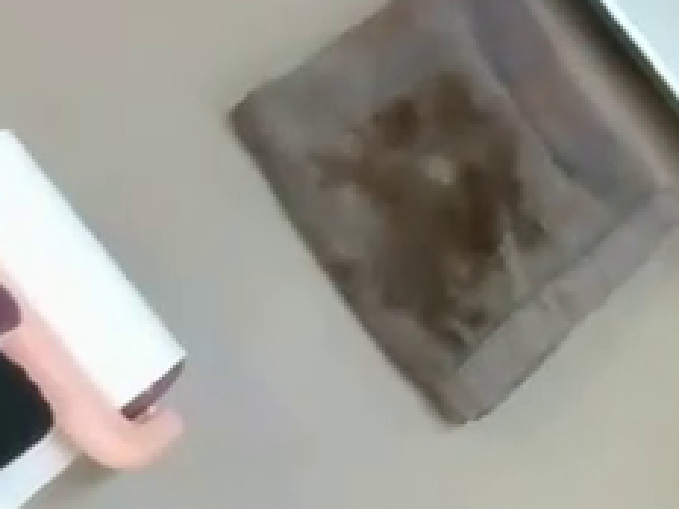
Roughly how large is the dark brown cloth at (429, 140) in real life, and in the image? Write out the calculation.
True span: about 15.6 cm
Edge pixels: (351, 34), (568, 327)
Span in pixels = sqrt((568 - 351)^2 + (327 - 34)^2) = 365 px
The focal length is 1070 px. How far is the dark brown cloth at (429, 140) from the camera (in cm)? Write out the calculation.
Depth = focal length * true span / span in pixels = 1070 * 15.6 / 365 = 45.7 cm
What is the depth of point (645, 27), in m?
0.51
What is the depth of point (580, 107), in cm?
46.7
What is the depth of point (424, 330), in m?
0.43
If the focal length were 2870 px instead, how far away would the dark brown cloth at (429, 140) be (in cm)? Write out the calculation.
Depth = focal length * true span / span in pixels = 2870 * 15.6 / 365 = 122.7 cm
